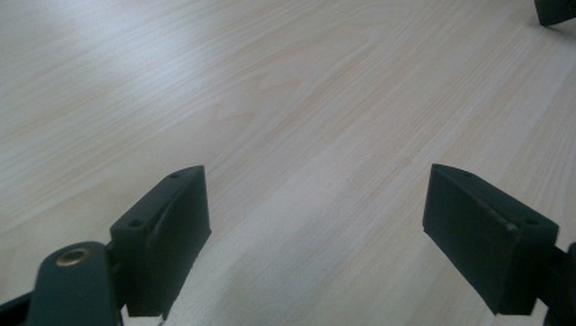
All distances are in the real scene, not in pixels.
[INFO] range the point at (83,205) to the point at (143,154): 1.5 in
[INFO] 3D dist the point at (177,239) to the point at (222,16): 8.6 in
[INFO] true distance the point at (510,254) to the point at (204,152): 5.6 in
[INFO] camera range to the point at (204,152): 6.5 in
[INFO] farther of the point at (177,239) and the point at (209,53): The point at (209,53)
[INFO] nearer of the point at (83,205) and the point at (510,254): The point at (510,254)
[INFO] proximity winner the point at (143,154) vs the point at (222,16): The point at (143,154)
